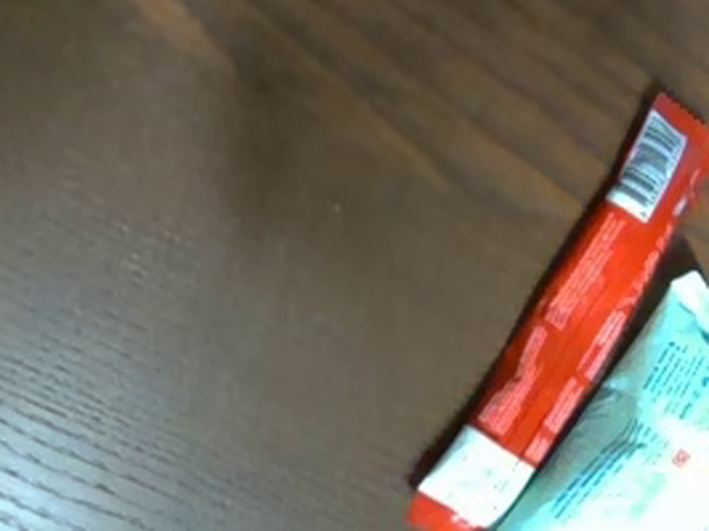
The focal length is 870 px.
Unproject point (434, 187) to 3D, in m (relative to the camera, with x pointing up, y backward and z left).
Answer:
(0.024, -0.267, -0.025)

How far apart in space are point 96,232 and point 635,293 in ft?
0.539

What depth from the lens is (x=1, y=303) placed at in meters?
0.249

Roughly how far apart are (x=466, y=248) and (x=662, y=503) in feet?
0.319

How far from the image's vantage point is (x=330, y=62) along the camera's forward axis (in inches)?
10.27

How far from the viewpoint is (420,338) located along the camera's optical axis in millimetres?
269

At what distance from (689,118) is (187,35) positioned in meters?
0.158

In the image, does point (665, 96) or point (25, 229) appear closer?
point (25, 229)

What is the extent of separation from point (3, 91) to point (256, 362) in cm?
10.6

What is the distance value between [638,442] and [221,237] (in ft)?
0.454

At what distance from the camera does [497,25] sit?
269 mm

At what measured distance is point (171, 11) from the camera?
253mm

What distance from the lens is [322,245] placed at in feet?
0.861

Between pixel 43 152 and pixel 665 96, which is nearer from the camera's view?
pixel 43 152

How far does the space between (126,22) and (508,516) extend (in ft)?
0.612

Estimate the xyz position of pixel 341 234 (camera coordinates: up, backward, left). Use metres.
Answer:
(0.009, -0.263, 0.004)

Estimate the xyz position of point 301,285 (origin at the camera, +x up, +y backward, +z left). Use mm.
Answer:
(-6, -262, 16)

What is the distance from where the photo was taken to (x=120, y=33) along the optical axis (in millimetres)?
251

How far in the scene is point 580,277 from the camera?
266mm

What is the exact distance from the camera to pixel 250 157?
0.258 metres
